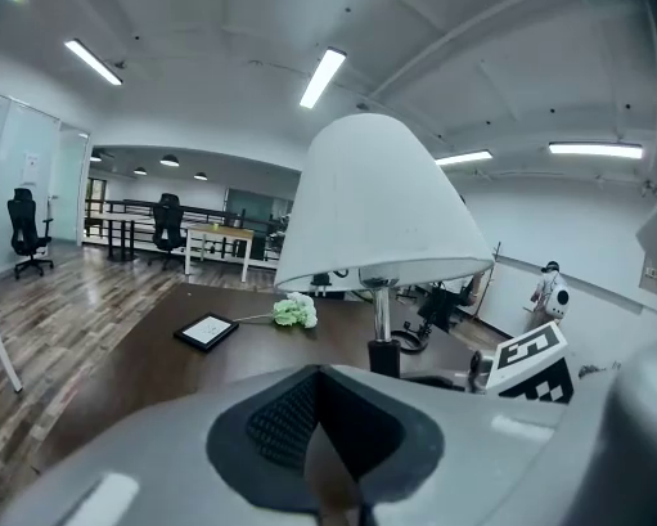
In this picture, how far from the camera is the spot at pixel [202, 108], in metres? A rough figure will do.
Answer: The spot at pixel [202, 108] sits about 2.6 meters away.
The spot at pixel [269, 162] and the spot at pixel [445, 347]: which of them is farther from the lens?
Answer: That's the spot at pixel [269, 162].
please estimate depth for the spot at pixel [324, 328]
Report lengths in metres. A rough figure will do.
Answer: 0.6 meters.
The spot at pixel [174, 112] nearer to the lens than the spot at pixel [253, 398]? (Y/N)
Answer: N
